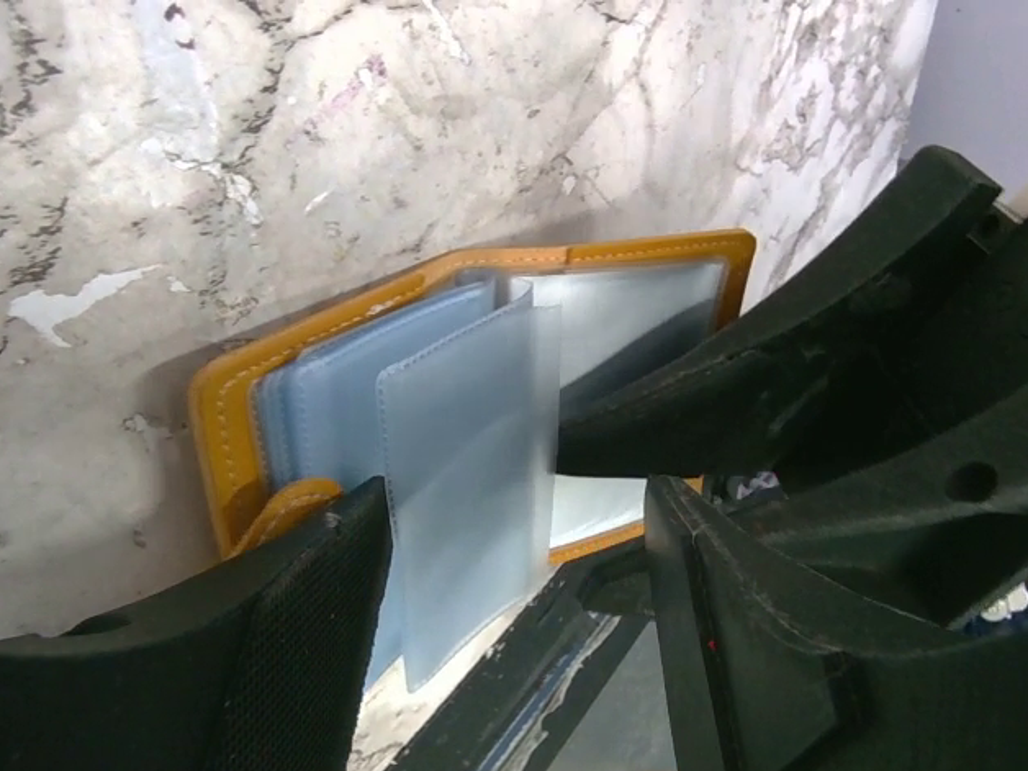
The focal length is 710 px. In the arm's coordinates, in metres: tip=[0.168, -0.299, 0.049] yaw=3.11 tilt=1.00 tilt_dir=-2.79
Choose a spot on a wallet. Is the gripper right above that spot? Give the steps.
Wallet: pixel (414, 388)
Where the gripper would land: (444, 457)
Offset right in the image ~ -0.006 m
Offset up in the image ~ 0.021 m
Image right, in the arm's axes = (cos(yaw), sin(yaw)) = (cos(3.11), sin(3.11)) = (-1.000, 0.032)
Image up, in the arm's axes = (-sin(yaw), cos(yaw)) = (-0.032, -1.000)
Move = offset right * image right + offset up * image up = -0.006 * (-1.000, 0.032) + 0.021 * (-0.032, -1.000) = (0.005, -0.021) m
Target = tip + move = (0.168, -0.299) + (0.005, -0.021) = (0.173, -0.320) m
Distance to move = sqrt(0.005**2 + (-0.021)**2) = 0.022 m
Lined up (within 0.02 m)? 0.022 >= 0.02, so no
